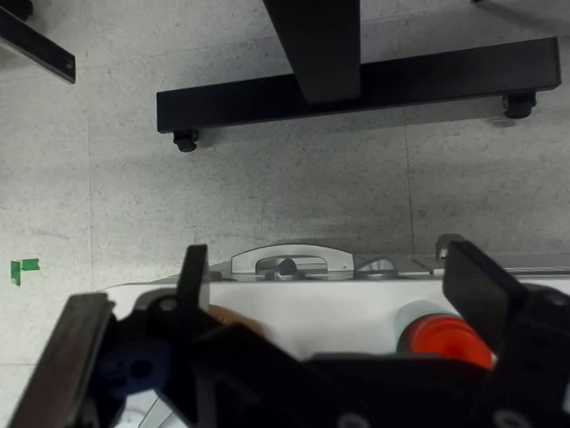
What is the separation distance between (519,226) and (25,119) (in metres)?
0.98

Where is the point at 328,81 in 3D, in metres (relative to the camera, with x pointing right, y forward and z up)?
(0.057, 0.581, 0.175)

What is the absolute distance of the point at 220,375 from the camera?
0.09 metres

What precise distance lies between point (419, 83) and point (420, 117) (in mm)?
103

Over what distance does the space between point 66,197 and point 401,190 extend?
0.67 metres

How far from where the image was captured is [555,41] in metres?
0.64

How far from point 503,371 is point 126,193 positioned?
85.1cm

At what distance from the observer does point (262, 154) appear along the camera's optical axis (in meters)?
0.81

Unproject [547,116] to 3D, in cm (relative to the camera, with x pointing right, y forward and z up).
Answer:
(41.6, 73.0, 15.5)

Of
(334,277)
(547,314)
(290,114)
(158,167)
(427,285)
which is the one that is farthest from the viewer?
(158,167)

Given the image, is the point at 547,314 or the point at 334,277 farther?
the point at 334,277

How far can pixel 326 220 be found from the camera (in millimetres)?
784

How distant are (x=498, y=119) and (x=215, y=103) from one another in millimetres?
468

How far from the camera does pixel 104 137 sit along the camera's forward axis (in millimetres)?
869

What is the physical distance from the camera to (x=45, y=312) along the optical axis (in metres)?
0.88

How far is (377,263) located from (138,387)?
27.8 centimetres

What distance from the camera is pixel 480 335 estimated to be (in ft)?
0.48

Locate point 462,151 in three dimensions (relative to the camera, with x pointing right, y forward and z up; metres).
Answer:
(0.294, 0.751, 0.104)

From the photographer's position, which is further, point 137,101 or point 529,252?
point 137,101

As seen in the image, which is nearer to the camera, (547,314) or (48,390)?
(48,390)

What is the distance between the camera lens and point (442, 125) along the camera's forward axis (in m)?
0.76

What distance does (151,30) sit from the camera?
33.79 inches

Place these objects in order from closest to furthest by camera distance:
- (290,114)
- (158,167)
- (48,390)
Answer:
(48,390), (290,114), (158,167)
